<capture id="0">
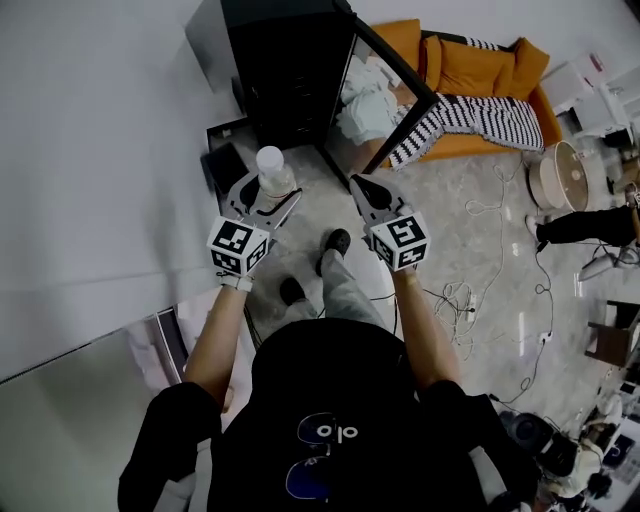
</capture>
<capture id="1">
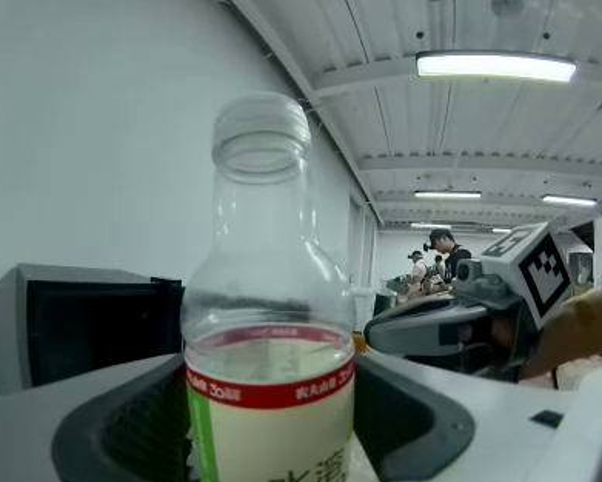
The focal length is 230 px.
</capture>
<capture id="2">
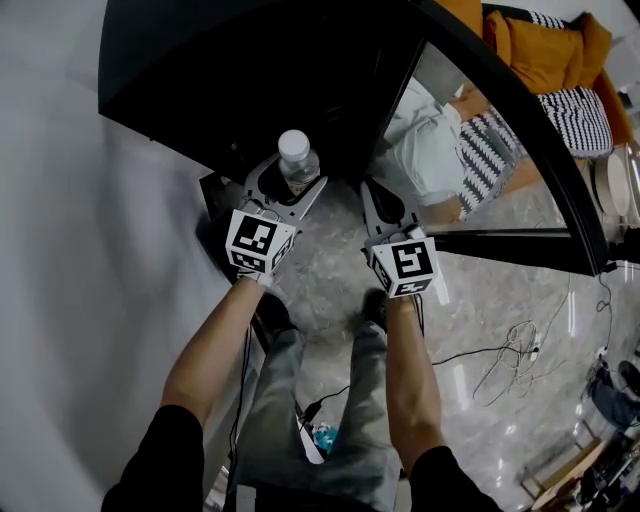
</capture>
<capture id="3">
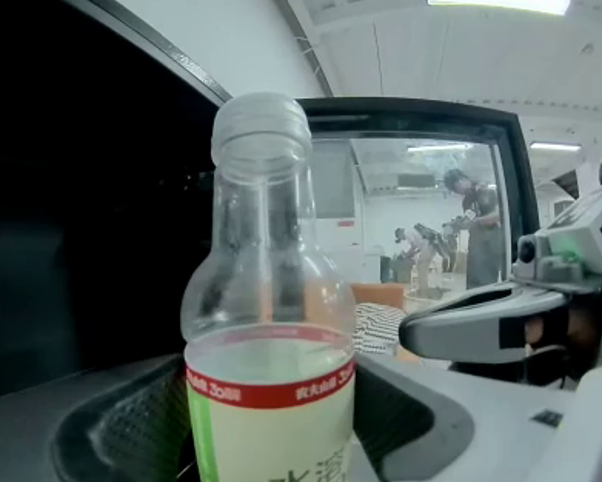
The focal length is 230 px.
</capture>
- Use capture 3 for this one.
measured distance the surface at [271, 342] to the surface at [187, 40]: 95 centimetres
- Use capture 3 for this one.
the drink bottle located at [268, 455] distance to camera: 6 centimetres
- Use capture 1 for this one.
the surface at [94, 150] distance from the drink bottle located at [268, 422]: 99 centimetres
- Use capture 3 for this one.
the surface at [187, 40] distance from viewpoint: 58 centimetres
